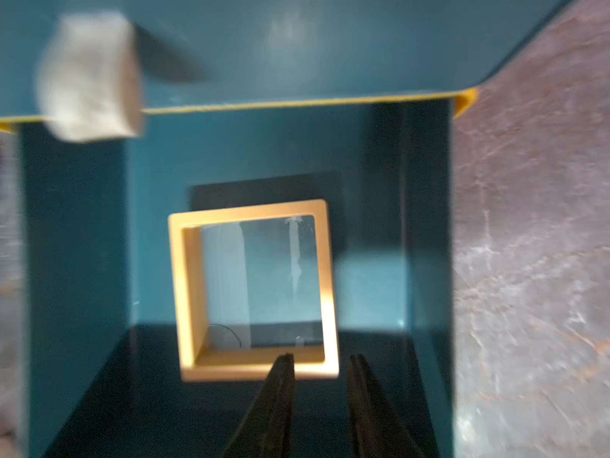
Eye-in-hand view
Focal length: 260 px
| the tan brooch box at (252,289) lateral position vs fingertips (cm) | 4.2 to the left |
| TCP to the tan brooch box at (252,289) along tool axis (cm) | 6.7 |
